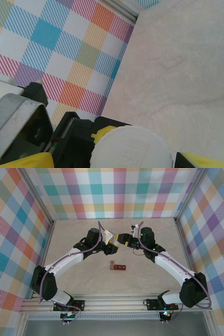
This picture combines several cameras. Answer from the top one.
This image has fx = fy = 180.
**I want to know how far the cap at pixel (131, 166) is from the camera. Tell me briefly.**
Approximately 8.4 centimetres.

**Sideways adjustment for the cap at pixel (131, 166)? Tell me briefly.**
Roughly 0.8 centimetres right.

